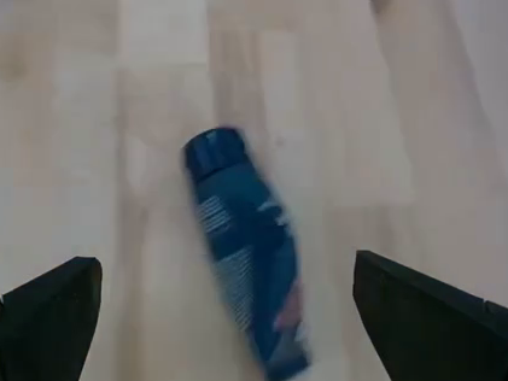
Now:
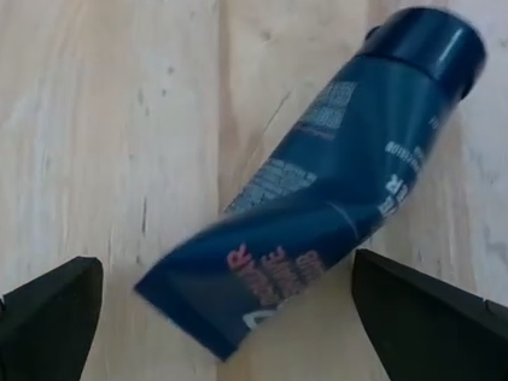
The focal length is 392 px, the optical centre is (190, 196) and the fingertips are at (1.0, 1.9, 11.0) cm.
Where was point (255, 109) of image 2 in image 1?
[146, 192]
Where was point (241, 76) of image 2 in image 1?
[134, 170]
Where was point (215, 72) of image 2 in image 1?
[117, 168]
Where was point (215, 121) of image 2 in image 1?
[118, 202]
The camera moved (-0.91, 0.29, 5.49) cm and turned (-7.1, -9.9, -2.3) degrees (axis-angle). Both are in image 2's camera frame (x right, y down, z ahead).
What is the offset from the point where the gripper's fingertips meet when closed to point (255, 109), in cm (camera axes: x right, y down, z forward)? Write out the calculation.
Match in image 1: (146, 192)
Lens distortion: small
Corrected for the turn = (146, 192) rotated by (7.1, 9.9, 2.3) degrees = (215, 143)
Parallax in x = 215 − 255 = -40 px
Pixels from centre = 215 − 190 = 25 px
Depth = (focal length × move right − pixels from centre × move ahead) / parallax = (392 × (-0.91) − 25 × 5.49) / (-40) = (-356.72 − 137.25) / (-40) = -493.97 / (-40) = 12.3 cm
Right of the camera = (x − centre x) × depth / focal length = (255 − 190) × 12.3 / 392 = 2.0 cm
Down from the camera = (y − centre y) × depth / focal length = (109 − 196) × 12.3 / 392 = -2.7 cm
From the fingertips = (right, down, depth) − fingertips = (2.0, -2.7, 12.3) − (1.0, 1.9, 11.0) = (1.0, -4.6, 1.3) cm
Between the fingers? no
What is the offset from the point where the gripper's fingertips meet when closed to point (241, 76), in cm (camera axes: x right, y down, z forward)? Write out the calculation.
Match in image 1: (134, 170)
Lens distortion: small
Corrected for the turn = (134, 170) rotated by (7.1, 9.9, 2.3) degrees = (204, 120)
Parallax in y = 120 − 76 = 44 px
Pixels from centre = 120 − 196 = -76 px
Depth = (focal length × move down − pixels from centre × move ahead) / parallax = (392 × 0.29 − (-76) × 5.49) / 44 = (113.68 − (-417.24)) / 44 = 530.92 / 44 = 12.1 cm
Right of the camera = (x − centre x) × depth / focal length = (241 − 190) × 12.1 / 392 = 1.6 cm
Down from the camera = (y − centre y) × depth / focal length = (76 − 196) × 12.1 / 392 = -3.7 cm
From the fingertips = (right, down, depth) − fingertips = (1.6, -3.7, 12.1) − (1.0, 1.9, 11.0) = (0.6, -5.6, 1.1) cm
Between the fingers? no
